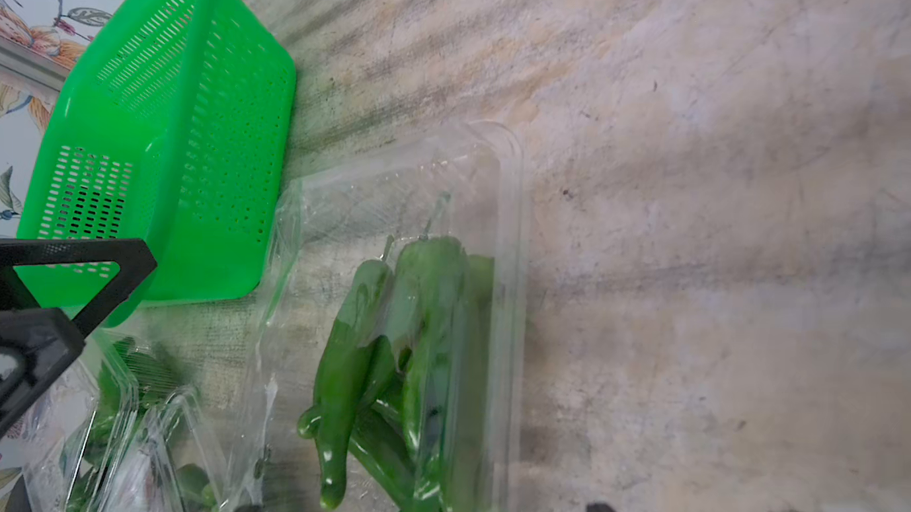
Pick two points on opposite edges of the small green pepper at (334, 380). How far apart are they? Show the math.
Physical size ≈ 2.1 cm
Edges: (315, 376), (363, 386)
Apparent size = √((363 - 315)² + (386 - 376)²) = 49 px
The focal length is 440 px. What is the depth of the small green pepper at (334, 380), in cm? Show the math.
Distance from the camera = focal length × physical size / apparent size = 440 × 2.1 / 49 = 18.9 cm
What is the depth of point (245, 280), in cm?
32.7
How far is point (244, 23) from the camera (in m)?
0.318
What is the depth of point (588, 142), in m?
0.204
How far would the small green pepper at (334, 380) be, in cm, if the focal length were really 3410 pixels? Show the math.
Distance from the camera = focal length × physical size / apparent size = 3410 × 2.1 / 49 = 146.1 cm
